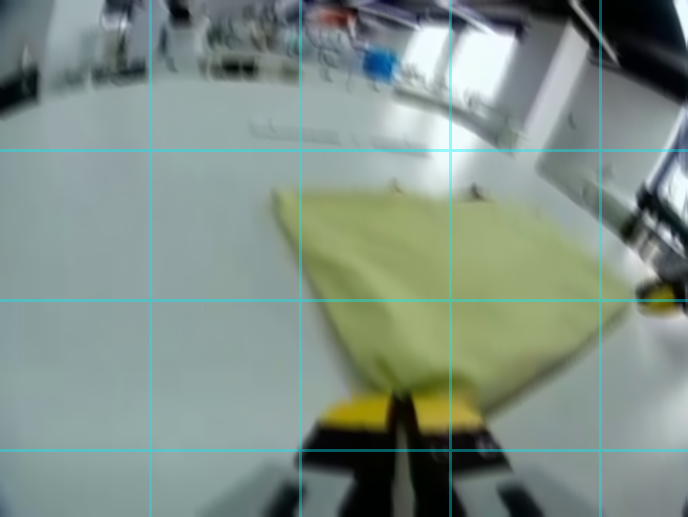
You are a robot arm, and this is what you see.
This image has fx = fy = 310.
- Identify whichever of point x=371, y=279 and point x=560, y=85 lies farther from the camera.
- As for point x=371, y=279 and point x=560, y=85, the farther away is point x=560, y=85.
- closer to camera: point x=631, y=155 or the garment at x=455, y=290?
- Of point x=631, y=155 and the garment at x=455, y=290, the camera is closer to the garment at x=455, y=290.
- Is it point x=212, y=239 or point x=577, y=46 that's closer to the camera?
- Out of point x=212, y=239 and point x=577, y=46, closest to the camera is point x=212, y=239.
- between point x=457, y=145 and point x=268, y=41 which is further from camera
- From the camera's viewpoint, the farther of point x=457, y=145 and point x=268, y=41 is point x=268, y=41.
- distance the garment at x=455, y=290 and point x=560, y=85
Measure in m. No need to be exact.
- A straight line from the garment at x=455, y=290 to point x=560, y=85 would be 4.9 m long.
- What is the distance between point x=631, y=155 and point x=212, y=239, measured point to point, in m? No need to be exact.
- distance from point x=631, y=155 to point x=212, y=239 is roughly 5.3 m
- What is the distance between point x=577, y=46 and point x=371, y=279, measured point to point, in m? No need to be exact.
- As the crow flies, point x=577, y=46 to point x=371, y=279 is 5.2 m.
